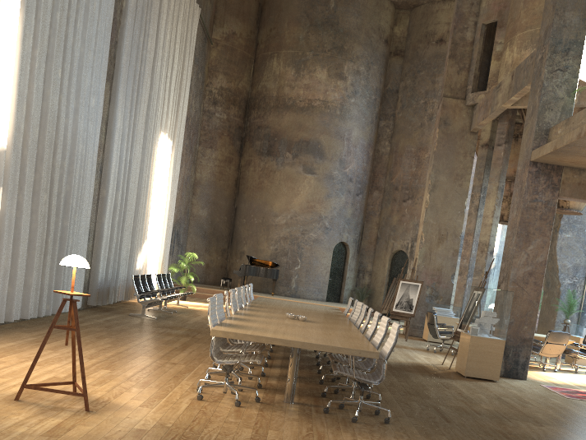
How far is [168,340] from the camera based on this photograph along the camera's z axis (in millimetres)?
11530

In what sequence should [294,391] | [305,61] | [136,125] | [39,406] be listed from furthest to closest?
[305,61]
[136,125]
[294,391]
[39,406]

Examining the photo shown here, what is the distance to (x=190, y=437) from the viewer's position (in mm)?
5503

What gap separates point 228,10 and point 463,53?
33.9 ft

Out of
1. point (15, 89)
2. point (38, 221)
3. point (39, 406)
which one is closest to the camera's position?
point (39, 406)

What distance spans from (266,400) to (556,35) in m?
8.99

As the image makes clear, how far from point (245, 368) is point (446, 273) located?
37.3 feet

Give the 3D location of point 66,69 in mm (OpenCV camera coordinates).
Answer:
(-3543, -2306, 11913)

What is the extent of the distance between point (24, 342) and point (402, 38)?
22574 mm

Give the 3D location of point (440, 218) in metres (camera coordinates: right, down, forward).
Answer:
(4.01, -0.04, 19.90)

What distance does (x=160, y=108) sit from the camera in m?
19.1

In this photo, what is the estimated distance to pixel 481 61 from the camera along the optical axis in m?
20.2

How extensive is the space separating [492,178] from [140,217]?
9.08 metres

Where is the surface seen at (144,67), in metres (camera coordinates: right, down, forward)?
(-3.32, -3.36, 17.03)

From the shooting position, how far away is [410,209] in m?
26.9

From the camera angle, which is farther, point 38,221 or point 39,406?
point 38,221

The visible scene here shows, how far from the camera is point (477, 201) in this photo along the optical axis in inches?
822

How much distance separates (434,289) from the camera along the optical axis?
19.8 m

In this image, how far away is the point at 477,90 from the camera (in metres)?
21.3

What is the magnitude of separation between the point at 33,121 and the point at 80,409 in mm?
6011

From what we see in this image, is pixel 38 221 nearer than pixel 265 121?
Yes

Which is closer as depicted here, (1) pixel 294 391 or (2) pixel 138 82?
(1) pixel 294 391

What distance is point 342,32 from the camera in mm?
26906
